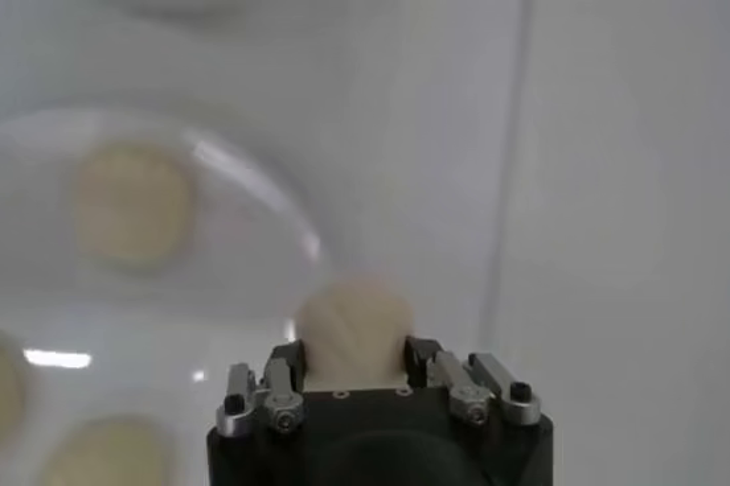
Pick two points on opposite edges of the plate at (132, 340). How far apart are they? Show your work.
True size ≈ 20.8 cm
Edges: (120, 108), (120, 412)
Size in pixels = 412 - 108 = 304 px
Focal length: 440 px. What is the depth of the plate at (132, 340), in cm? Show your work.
Distance from the camera = focal length · true size / size in pixels = 440 · 20.8 / 304 = 30.1 cm
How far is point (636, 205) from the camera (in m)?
0.524
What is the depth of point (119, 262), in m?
0.303
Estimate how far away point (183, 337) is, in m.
0.319
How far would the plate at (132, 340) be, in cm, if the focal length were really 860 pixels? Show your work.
Distance from the camera = focal length · true size / size in pixels = 860 · 20.8 / 304 = 58.8 cm
